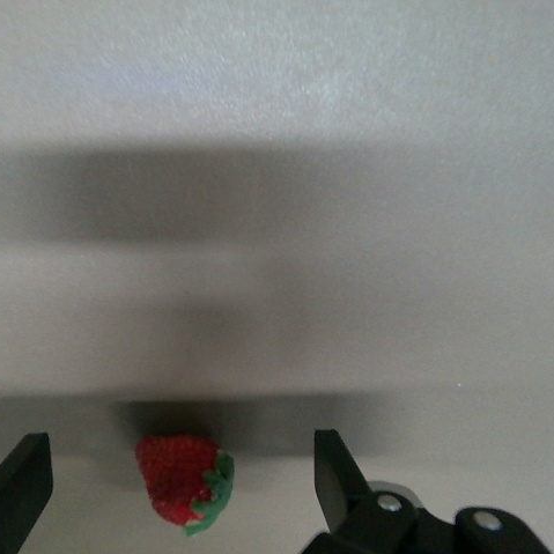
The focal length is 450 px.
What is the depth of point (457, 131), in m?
0.129
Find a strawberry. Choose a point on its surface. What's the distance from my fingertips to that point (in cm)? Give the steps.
Where the fingertips would meet: pixel (183, 442), depth ≈ 16.4 cm
Strawberry: pixel (185, 471), depth ≈ 15.3 cm
Ahead = object depth - fingertip depth = 15.3 - 16.4 = -1.1 cm
Right of the fingertips ≈ 0.1 cm
Down from the fingertips ≈ 0.6 cm
Total distance = √(ahead² + right² + down²) = √((-1.1)² + 0.1² + 0.6²) = 1.3 cm
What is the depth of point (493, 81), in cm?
12.4
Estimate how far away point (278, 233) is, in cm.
14.0
